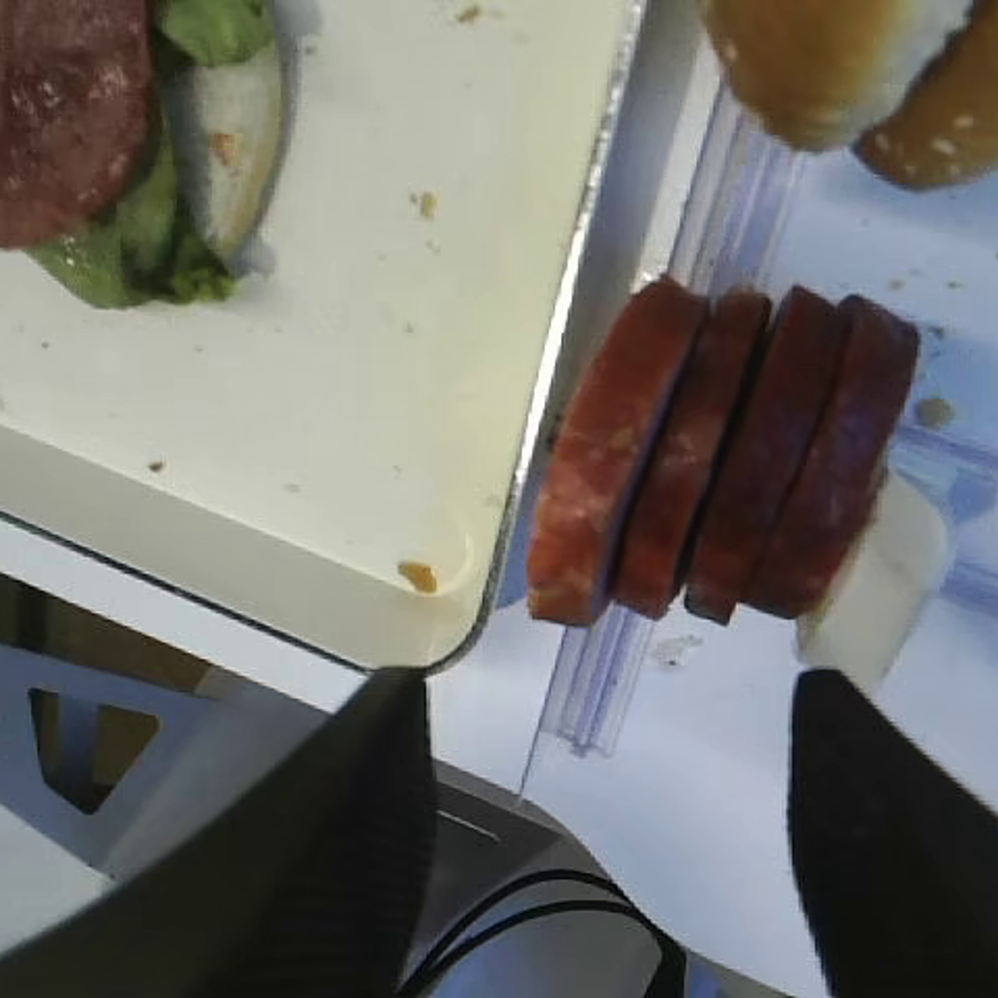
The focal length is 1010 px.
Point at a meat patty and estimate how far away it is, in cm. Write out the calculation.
Pixel: (618, 406)
Opposite edges: (547, 619), (666, 279)
Apparent span = √((666 - 547)² + (619 - 279)²) = 360 px
Real span ≈ 6.1 cm
Depth = focal length × real span / apparent span = 1010 × 6.1 / 360 = 17.1 cm
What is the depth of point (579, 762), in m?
0.266
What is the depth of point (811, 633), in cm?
18.2
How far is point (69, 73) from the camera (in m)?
0.207
